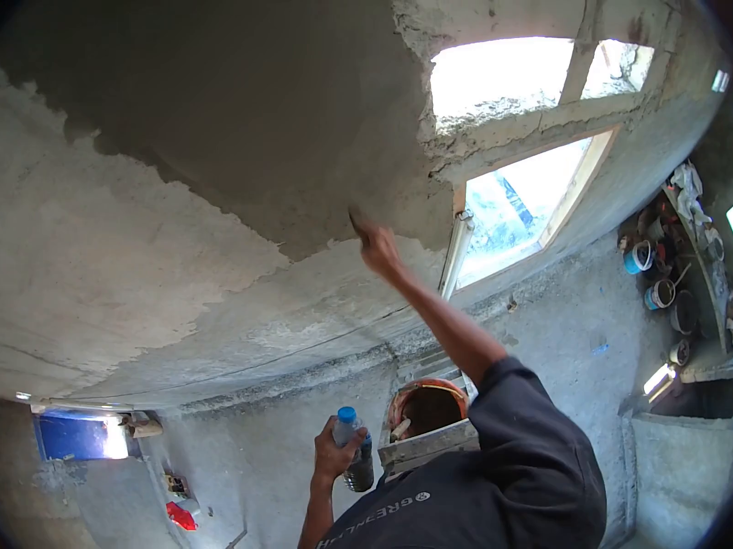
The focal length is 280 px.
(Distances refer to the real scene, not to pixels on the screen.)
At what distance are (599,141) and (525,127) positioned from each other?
526 millimetres

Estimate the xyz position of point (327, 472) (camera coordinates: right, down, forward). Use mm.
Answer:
(-63, 339, 393)

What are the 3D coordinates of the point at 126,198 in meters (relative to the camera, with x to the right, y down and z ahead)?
(-0.369, -0.119, 0.306)

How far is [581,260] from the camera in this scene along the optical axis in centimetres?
228.0

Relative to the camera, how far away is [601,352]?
1.99 meters

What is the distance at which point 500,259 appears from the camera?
173.3cm

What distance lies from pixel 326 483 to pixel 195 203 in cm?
54.0

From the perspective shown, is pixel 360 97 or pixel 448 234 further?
pixel 448 234

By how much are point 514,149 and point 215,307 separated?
3.201 feet

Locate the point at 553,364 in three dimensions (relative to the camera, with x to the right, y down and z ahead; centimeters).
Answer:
(173.7, 82.9, 209.8)

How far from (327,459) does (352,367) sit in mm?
2244

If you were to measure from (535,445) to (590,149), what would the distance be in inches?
44.13

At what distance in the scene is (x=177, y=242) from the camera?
47.8 centimetres

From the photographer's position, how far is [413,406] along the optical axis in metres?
1.02

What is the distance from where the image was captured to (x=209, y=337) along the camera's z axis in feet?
3.24

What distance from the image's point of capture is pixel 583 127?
0.55 m

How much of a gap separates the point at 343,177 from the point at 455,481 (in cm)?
51.7

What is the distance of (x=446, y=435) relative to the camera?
69.4 cm

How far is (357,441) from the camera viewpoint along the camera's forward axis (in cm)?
42.4
